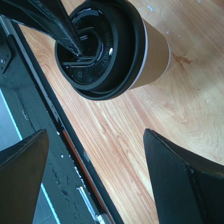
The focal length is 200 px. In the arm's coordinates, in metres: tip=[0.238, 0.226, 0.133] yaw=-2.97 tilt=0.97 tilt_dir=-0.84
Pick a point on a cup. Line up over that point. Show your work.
Cup: pixel (154, 53)
Going straight down, the gripper lands at: (158, 116)
Gap right in the picture ≈ 0.020 m
Gap up in the picture ≈ 0.064 m
Picture right, in the arm's axes = (cos(yaw), sin(yaw)) = (cos(-2.97), sin(-2.97)) = (-0.985, -0.171)
Picture up, in the arm's axes = (-sin(yaw), cos(yaw)) = (0.171, -0.985)
Move = gap right × picture right + gap up × picture up = 0.020 × (-0.985, -0.171) + 0.064 × (0.171, -0.985) = (-0.009, -0.066) m
Target = tip + move = (0.238, 0.226) + (-0.009, -0.066) = (0.229, 0.160) m
Distance to move = √((-0.009)² + (-0.066)²) = 0.067 m
Lined up before moving (within 0.02 m)? 0.067 ≥ 0.02, so no
